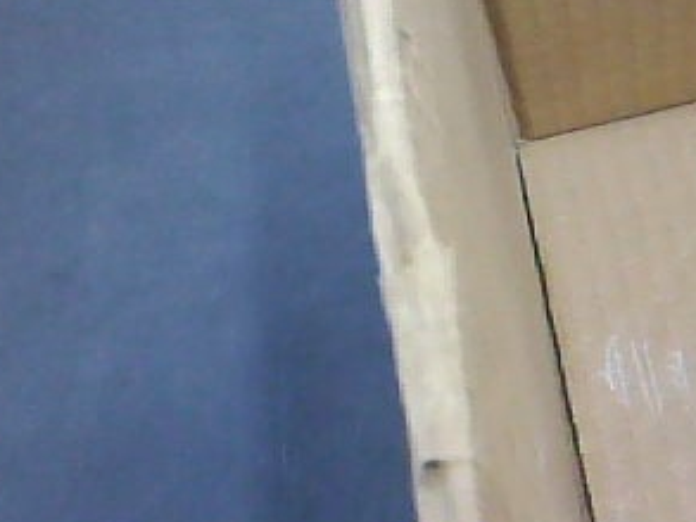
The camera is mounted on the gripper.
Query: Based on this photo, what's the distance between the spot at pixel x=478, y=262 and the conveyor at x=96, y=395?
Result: 42.1 cm
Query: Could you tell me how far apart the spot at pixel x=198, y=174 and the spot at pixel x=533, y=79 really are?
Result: 31.4 cm
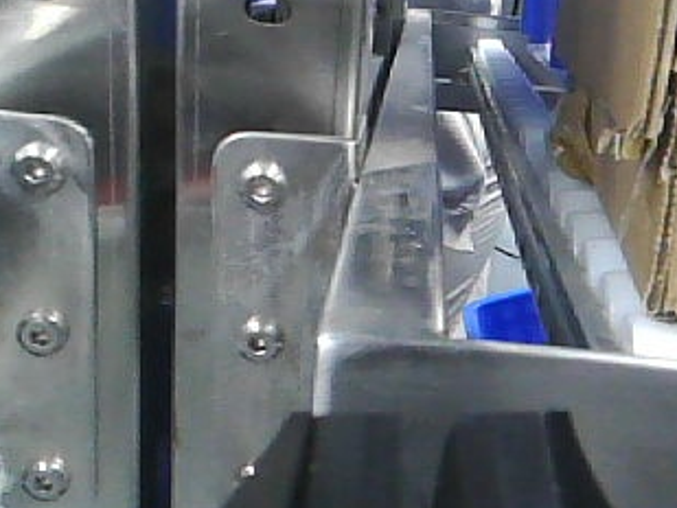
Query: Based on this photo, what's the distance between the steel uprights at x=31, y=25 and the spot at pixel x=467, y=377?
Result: 16.3 cm
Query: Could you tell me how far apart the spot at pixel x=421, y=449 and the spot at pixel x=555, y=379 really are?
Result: 2.5 cm
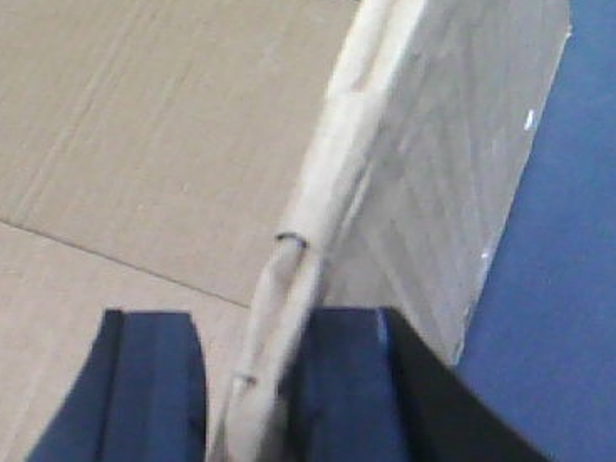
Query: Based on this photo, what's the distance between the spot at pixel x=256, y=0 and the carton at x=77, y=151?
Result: 10.2 cm
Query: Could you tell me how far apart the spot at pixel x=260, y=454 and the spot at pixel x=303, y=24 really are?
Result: 26.8 cm
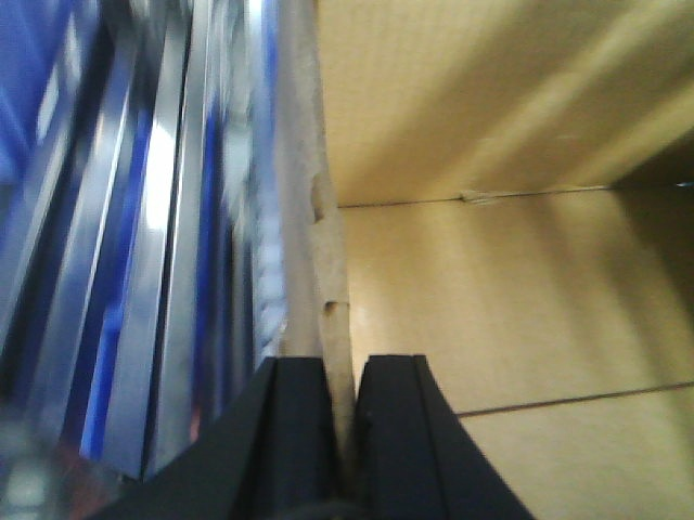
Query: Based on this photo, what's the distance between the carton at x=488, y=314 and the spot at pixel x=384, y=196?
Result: 9.7 cm
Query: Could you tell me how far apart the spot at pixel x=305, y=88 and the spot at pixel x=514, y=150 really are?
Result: 23.3 cm
